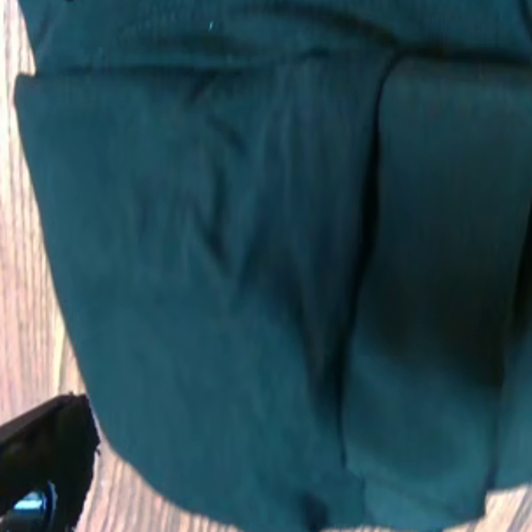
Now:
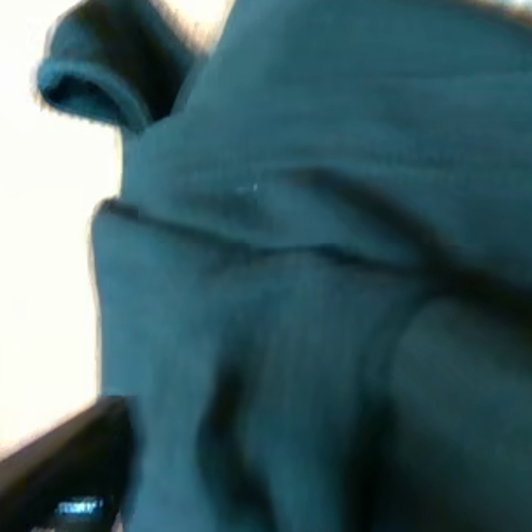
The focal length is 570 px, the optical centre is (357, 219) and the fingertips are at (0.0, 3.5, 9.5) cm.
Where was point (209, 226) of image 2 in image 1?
[175, 62]
